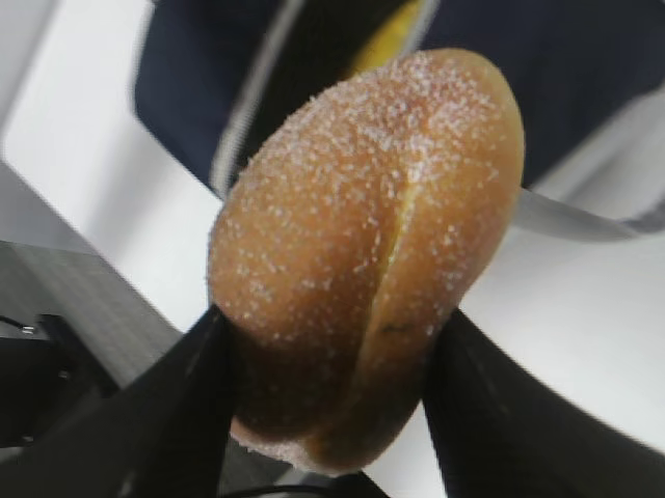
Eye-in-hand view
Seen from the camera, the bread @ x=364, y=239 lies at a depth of 10 cm.
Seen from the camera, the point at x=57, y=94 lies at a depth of 68 cm.
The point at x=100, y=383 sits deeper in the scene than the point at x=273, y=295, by 41 cm.
